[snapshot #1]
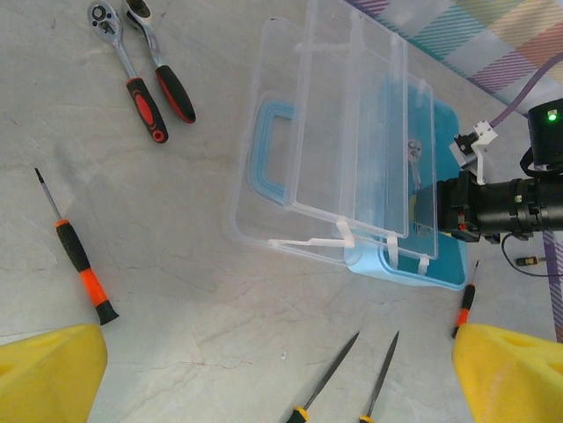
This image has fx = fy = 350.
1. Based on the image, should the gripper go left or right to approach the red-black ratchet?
left
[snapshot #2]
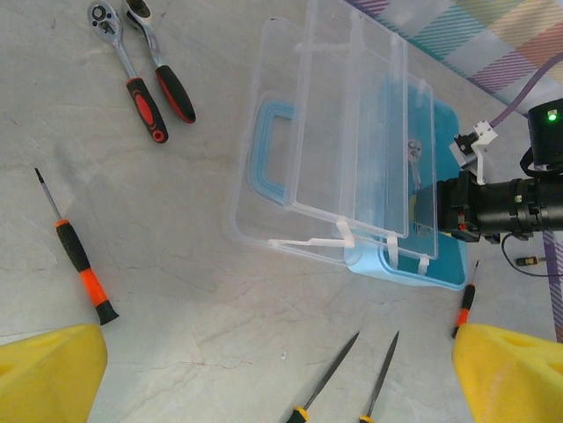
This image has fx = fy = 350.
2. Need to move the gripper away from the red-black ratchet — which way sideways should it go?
right
